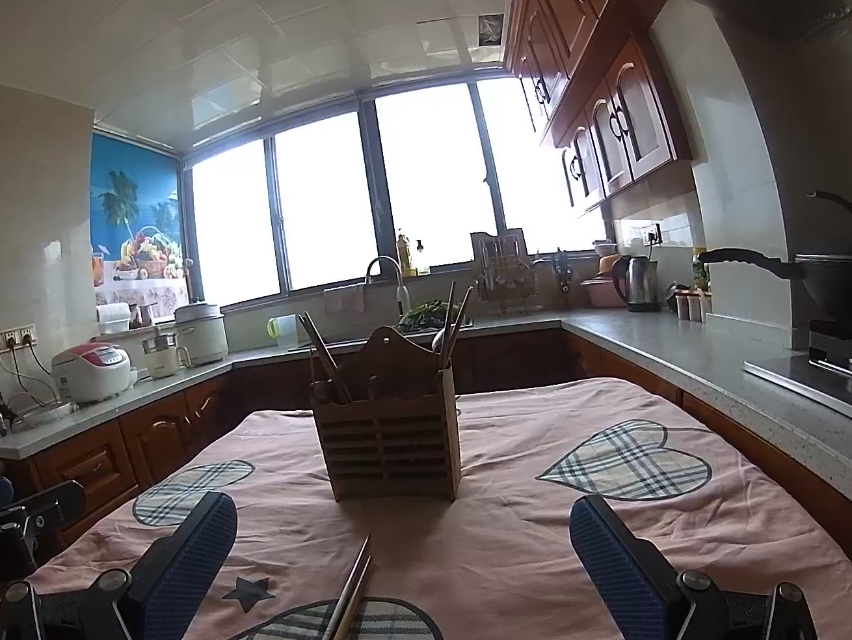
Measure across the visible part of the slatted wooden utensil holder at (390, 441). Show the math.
True size ≈ 18.8 cm
Opposite edges: (377, 329), (391, 494)
Size in the image = sqrt((391 - 377)^2 + (494 - 329)^2) = 166 px
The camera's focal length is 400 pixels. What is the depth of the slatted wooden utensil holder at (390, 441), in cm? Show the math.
Distance from the camera = focal length * true size / size in the image = 400 * 18.8 / 166 = 45.3 cm
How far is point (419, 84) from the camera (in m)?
1.943
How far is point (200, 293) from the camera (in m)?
2.465
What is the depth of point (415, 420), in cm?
40.2
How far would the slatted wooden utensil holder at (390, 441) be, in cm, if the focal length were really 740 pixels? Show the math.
Distance from the camera = focal length * true size / size in the image = 740 * 18.8 / 166 = 83.8 cm
